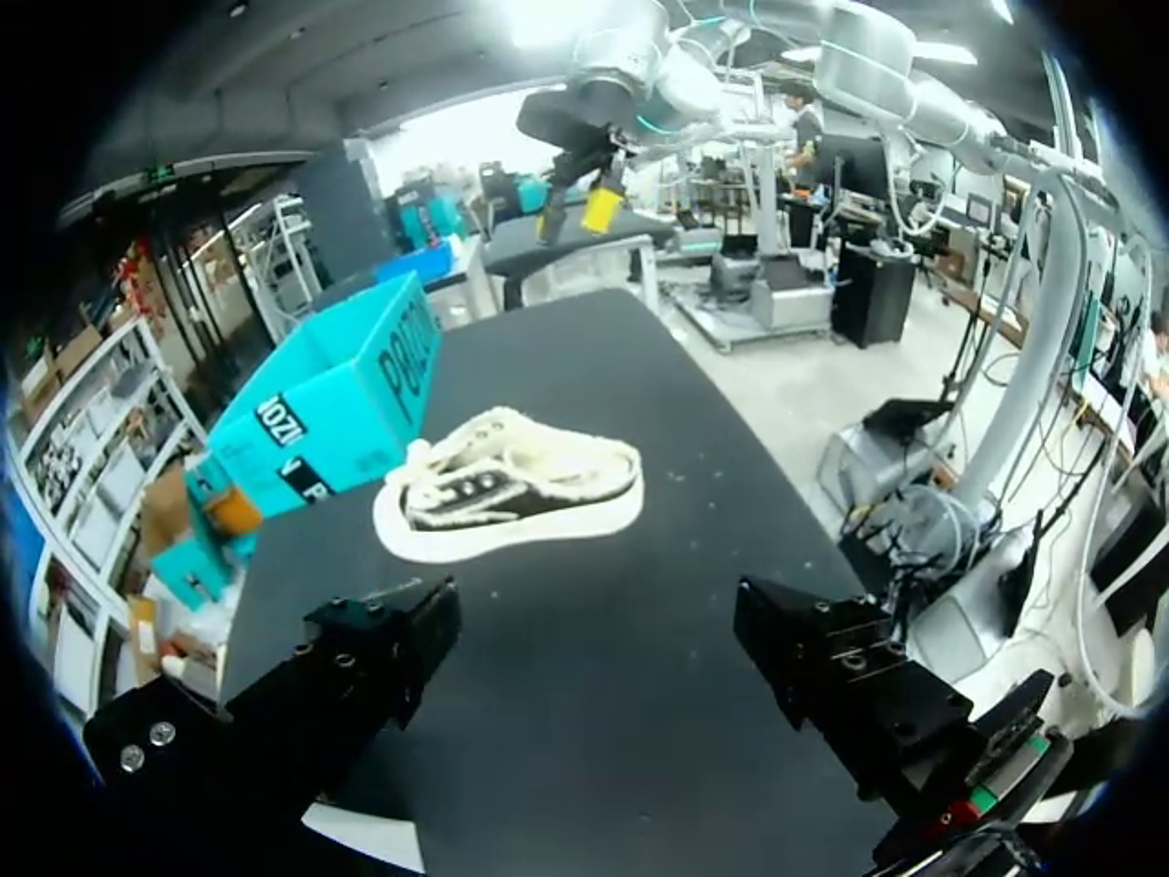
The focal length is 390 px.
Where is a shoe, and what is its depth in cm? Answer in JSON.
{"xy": [508, 479], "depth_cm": 27.9}
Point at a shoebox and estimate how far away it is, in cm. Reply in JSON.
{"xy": [326, 415], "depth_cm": 35.7}
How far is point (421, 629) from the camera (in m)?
0.076
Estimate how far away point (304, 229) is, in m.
2.571
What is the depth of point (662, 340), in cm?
57.1
